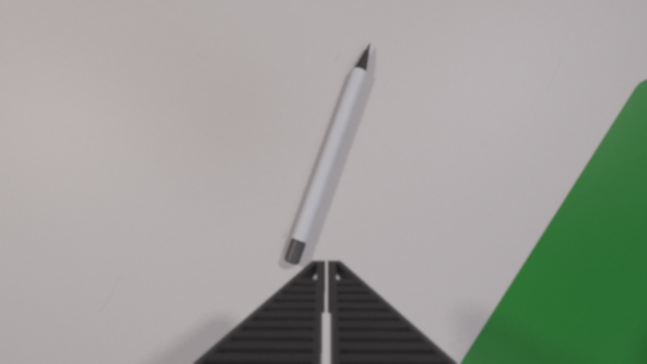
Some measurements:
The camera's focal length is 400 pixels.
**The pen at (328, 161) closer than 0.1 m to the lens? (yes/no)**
no

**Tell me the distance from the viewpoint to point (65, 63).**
about 0.226 m

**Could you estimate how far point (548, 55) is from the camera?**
about 0.237 m

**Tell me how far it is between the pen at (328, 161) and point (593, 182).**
about 0.153 m

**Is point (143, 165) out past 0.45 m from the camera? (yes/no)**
no

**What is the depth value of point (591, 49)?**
about 0.238 m

